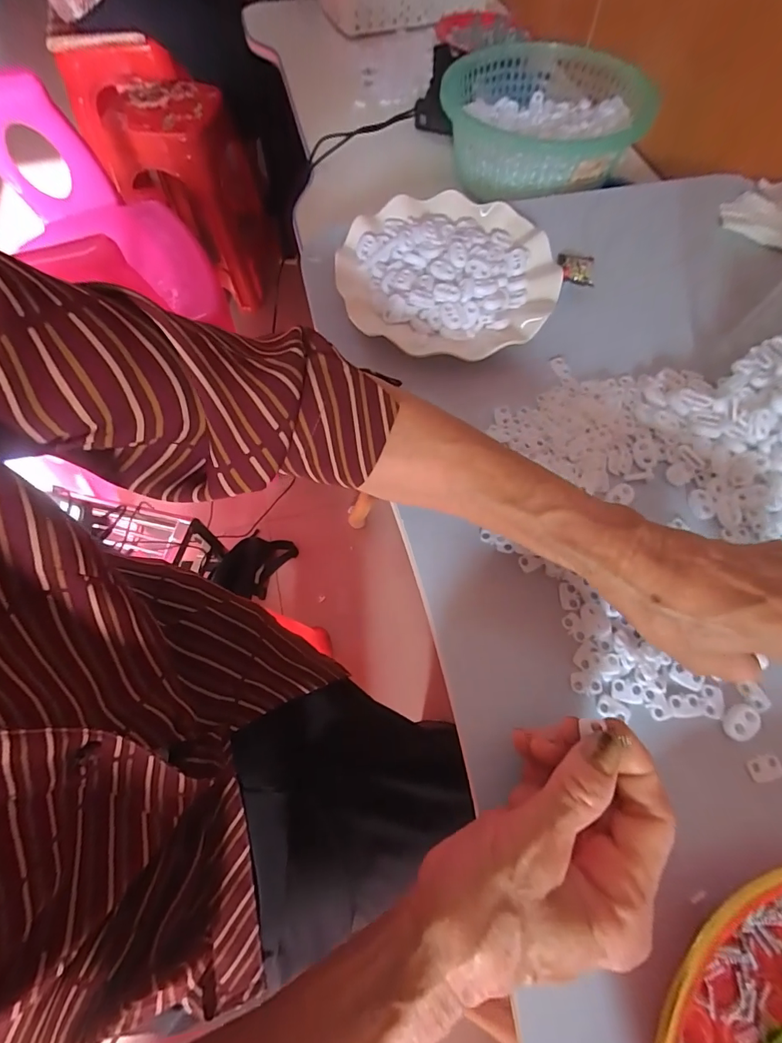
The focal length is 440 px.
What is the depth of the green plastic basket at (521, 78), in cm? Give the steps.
Endpoints: (440, 101), (660, 101)
Real size ≈ 25.1 cm
Size in pixels = 660 − 440 = 220 px
Depth = focal length × real size ÷ size in pixels = 440 × 25.1 ÷ 220 = 50.2 cm
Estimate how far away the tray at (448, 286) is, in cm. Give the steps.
Endpoints: (334, 272), (562, 272)
Real size ≈ 18.9 cm
Size in pixels = 562 − 334 = 228 px
Depth = focal length × real size ÷ size in pixels = 440 × 18.9 ÷ 228 = 36.5 cm
